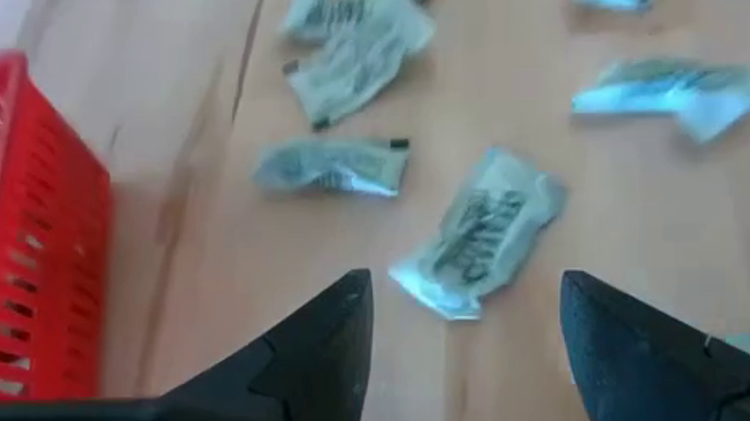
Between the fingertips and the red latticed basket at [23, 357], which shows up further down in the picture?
The red latticed basket at [23, 357]
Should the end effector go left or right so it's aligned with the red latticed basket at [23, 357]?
Left
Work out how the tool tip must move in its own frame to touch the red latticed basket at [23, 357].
11.6 cm to the left, 3.1 cm down, 1.8 cm forward
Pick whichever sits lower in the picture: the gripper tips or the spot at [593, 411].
The spot at [593, 411]
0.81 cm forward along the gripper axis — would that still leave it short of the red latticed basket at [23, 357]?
Yep
